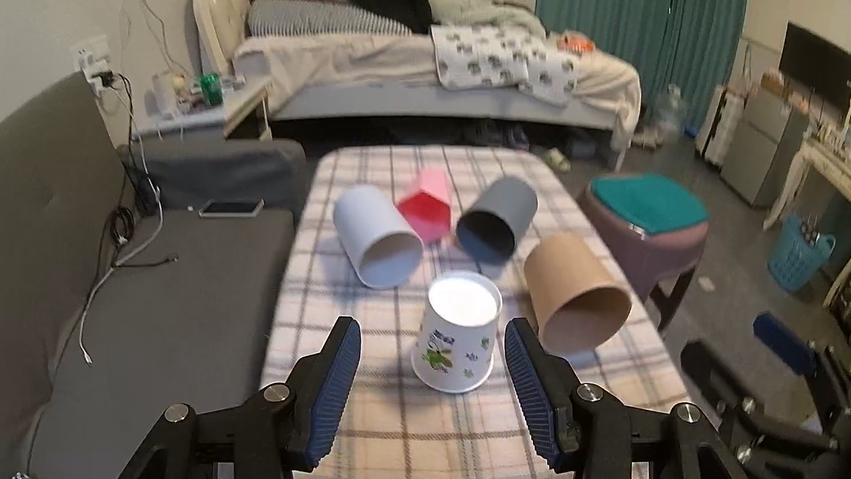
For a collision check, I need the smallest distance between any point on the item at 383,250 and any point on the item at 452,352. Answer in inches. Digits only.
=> 3.1
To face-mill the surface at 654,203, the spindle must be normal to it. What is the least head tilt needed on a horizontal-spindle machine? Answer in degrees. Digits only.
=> 88
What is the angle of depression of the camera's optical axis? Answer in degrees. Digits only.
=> 39
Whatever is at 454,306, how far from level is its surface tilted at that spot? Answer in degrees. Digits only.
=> 4
